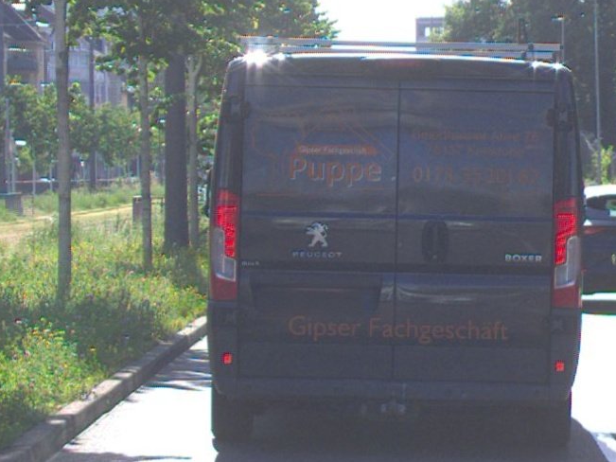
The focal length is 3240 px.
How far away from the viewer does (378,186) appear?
55.1 feet

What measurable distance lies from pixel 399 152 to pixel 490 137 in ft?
1.56

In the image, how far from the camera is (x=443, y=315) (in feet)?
55.2

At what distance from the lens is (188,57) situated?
42565 millimetres

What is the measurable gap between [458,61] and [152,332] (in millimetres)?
6315

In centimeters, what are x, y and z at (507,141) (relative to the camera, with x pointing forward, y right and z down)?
(1681, 104, -46)

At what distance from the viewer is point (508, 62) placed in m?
16.9

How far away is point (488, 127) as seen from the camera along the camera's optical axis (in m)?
16.8

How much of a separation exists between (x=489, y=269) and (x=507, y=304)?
207 millimetres

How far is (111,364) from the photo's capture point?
71.5 feet

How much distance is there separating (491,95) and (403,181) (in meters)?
0.64

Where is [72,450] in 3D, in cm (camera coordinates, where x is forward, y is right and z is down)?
(1667, -121, 111)

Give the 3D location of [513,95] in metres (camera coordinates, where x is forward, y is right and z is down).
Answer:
(16.75, 1.06, -0.70)

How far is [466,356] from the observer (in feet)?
55.3

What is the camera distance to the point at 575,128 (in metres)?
16.8

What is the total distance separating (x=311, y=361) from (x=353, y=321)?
302mm

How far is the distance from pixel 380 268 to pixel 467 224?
1.67 ft

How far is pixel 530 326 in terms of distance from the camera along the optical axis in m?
16.8
